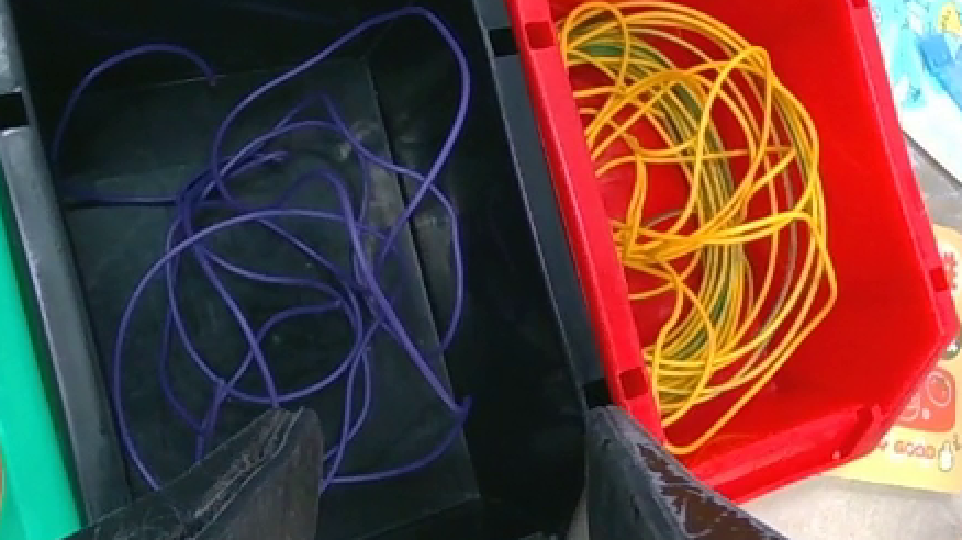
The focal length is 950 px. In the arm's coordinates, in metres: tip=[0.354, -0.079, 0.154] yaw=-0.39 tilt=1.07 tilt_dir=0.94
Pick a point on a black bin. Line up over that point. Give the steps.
Black bin: at (455, 536)
Spot straight below the gripper: (279, 439)
Offset right in the picture ≈ 0.049 m
Offset up in the picture ≈ -0.027 m
Picture right, in the arm's axes = (cos(yaw), sin(yaw)) = (cos(-0.39), sin(-0.39)) = (0.925, -0.380)
Picture up, in the arm's axes = (-sin(yaw), cos(yaw)) = (0.380, 0.925)
Move = offset right · picture right + offset up · picture up = 0.049 · (0.925, -0.380) + (-0.027) · (0.380, 0.925) = (0.035, -0.044) m
New position = tip + move = (0.354, -0.079) + (0.035, -0.044) = (0.389, -0.123) m
Distance to move = √(0.035² + (-0.044)²) = 0.056 m
Already lined up (within 0.02 m)? 0.056 ≥ 0.02, so no
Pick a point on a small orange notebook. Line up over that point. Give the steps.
Small orange notebook: at (921, 453)
Spot straight below the gripper: (279, 439)
Offset right in the picture ≈ 0.241 m
Offset up in the picture ≈ -0.004 m
Picture right, in the arm's axes = (cos(yaw), sin(yaw)) = (cos(-0.39), sin(-0.39)) = (0.925, -0.380)
Picture up, in the arm's axes = (-sin(yaw), cos(yaw)) = (0.380, 0.925)
Move = offset right · picture right + offset up · picture up = 0.241 · (0.925, -0.380) + (-0.004) · (0.380, 0.925) = (0.221, -0.095) m
New position = tip + move = (0.354, -0.079) + (0.221, -0.095) = (0.575, -0.174) m
Distance to move = √(0.221² + (-0.095)²) = 0.241 m
Already lined up (within 0.02 m)? 0.241 ≥ 0.02, so no
